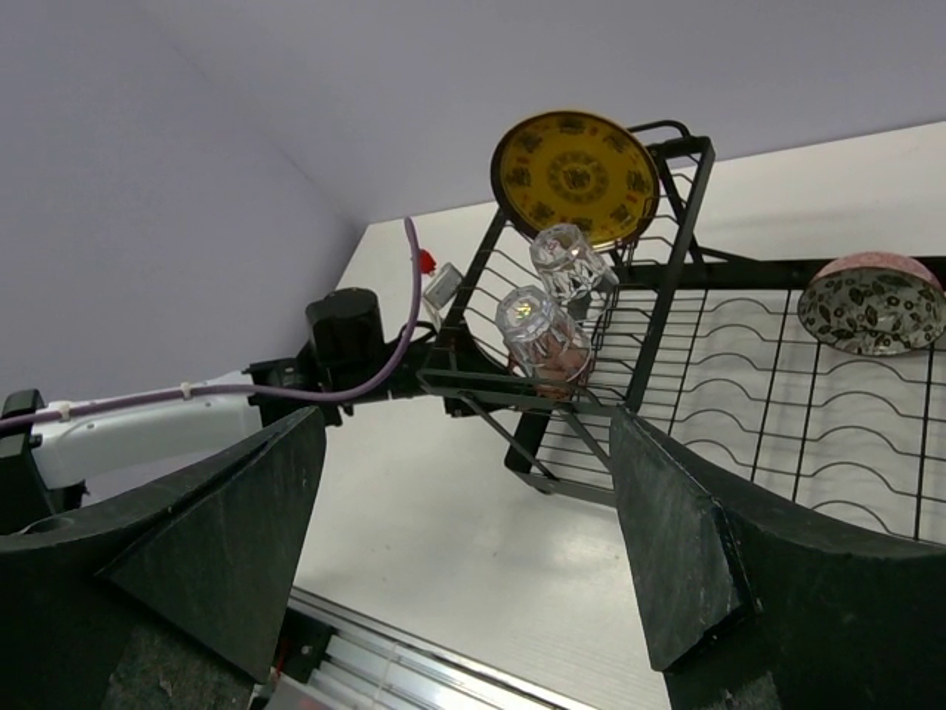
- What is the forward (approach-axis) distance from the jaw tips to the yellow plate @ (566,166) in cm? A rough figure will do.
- About 37 cm.
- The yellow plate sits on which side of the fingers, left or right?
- Right, as far as I can tell.
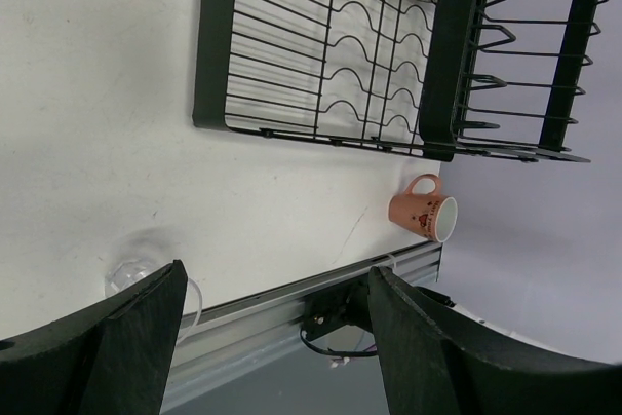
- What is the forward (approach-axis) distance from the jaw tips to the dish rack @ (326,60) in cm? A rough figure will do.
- About 34 cm.
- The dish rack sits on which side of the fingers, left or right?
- Right, as far as I can tell.
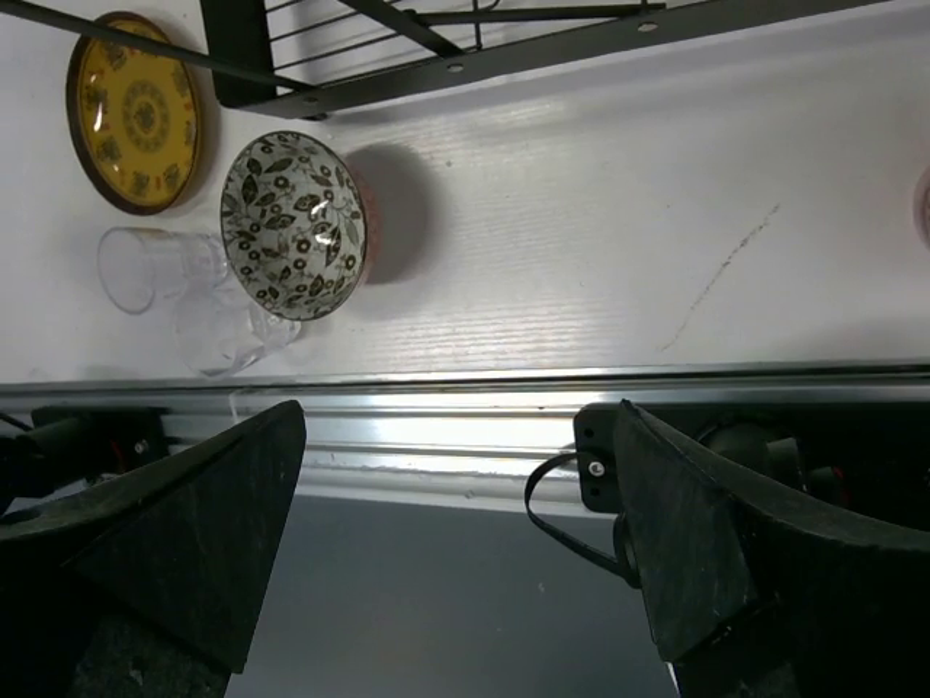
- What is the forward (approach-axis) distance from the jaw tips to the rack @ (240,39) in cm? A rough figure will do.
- About 30 cm.
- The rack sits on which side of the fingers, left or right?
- Left, as far as I can tell.
